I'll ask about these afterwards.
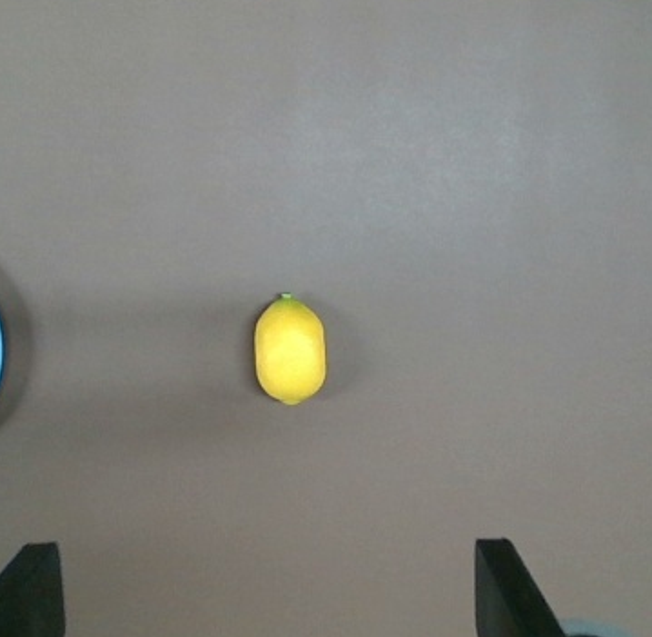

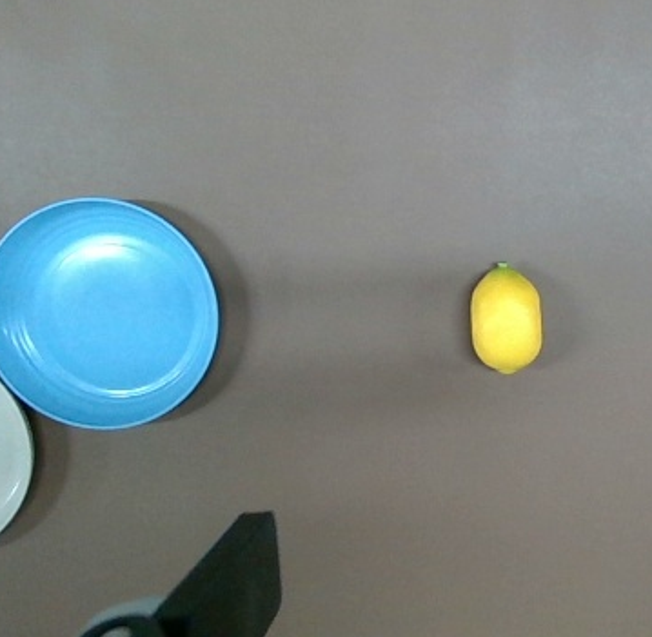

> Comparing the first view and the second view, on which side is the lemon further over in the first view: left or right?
Left.
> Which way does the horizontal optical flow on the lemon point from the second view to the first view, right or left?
Left.
